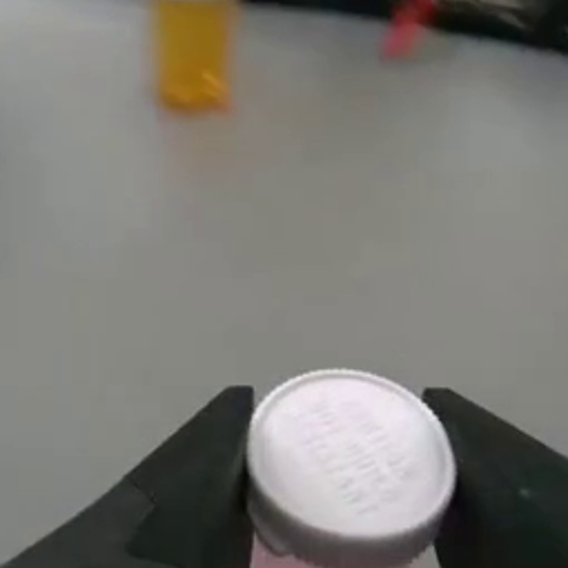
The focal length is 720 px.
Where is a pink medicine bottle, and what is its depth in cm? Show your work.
Pixel: (348, 446)
Opposite edges: (255, 527), (433, 535)
Apparent size = √((433 − 255)² + (535 − 527)²) = 178 px
Real size ≈ 2.1 cm
Distance = focal length × real size / apparent size = 720 × 2.1 / 178 = 8.5 cm
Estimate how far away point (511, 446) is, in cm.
8.4
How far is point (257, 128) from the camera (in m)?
0.362
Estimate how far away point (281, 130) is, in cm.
36.4
